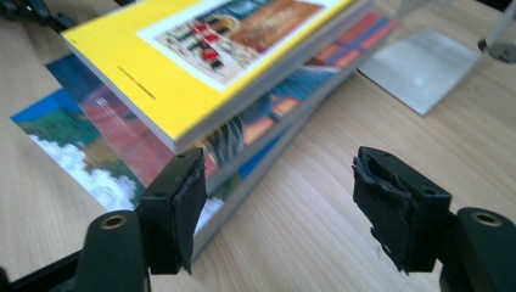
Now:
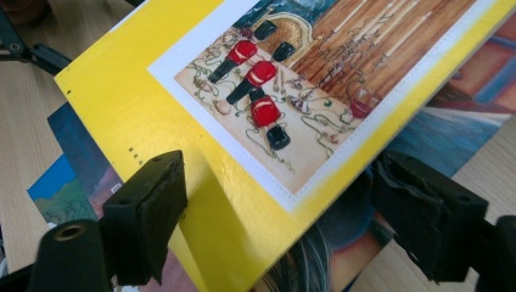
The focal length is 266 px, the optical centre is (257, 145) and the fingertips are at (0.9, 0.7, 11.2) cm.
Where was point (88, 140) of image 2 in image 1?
[80, 75]
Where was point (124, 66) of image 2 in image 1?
[120, 28]
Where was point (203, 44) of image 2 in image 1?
[174, 24]
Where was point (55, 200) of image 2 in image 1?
[37, 122]
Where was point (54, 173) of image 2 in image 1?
[38, 106]
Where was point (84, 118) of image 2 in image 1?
[87, 54]
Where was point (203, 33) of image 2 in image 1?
[174, 19]
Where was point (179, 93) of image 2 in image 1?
[157, 45]
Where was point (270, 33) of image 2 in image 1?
[215, 22]
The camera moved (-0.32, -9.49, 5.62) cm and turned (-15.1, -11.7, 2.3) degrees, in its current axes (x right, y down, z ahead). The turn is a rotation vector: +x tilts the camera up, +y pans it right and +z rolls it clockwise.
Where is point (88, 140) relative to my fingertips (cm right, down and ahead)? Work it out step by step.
Match in image 1: (80, 75)
Lens distortion: small
Corrected for the turn = (80, 75) rotated by (15.1, 11.7, -2.3) degrees = (133, 12)
Shift in y = 12 − 140 = -128 px
Pixels from centre = 12 − 145 = -133 px
Depth = (focal length × move down − pixels from centre × move ahead) / shift = (266 × (-9.49) − (-133) × 5.62) / (-128) = (-2524.34 − (-747.46)) / (-128) = -1776.88 / (-128) = 13.9 cm
Right of the camera = (x − centre x) × depth / focal length = (88 − 257) × 13.9 / 266 = -8.8 cm
Down from the camera = (y − centre y) × depth / focal length = (140 − 145) × 13.9 / 266 = -0.3 cm
Offset = (right, down, depth) − fingertips = (-8.8, -0.3, 13.9) − (0.9, 0.7, 11.2) = (-9.7, -1.0, 2.7) cm
Between the fingers? no
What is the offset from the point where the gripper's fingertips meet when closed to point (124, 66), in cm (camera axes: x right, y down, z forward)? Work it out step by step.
Match in image 1: (120, 28)
Lens distortion: small
Corrected for the turn = (120, 28) rotated by (15.1, 11.7, -2.3) degrees = (161, -48)
Shift in y = -48 − 66 = -114 px
Pixels from centre = -48 − 145 = -193 px
Depth = (focal length × move down − pixels from centre × move ahead) / shift = (266 × (-9.49) − (-193) × 5.62) / (-114) = (-2524.34 − (-1084.66)) / (-114) = -1439.68 / (-114) = 12.6 cm
Right of the camera = (x − centre x) × depth / focal length = (124 − 257) × 12.6 / 266 = -6.3 cm
Down from the camera = (y − centre y) × depth / focal length = (66 − 145) × 12.6 / 266 = -3.7 cm
Offset = (right, down, depth) − fingertips = (-6.3, -3.7, 12.6) − (0.9, 0.7, 11.2) = (-7.2, -4.4, 1.4) cm
Between the fingers? no
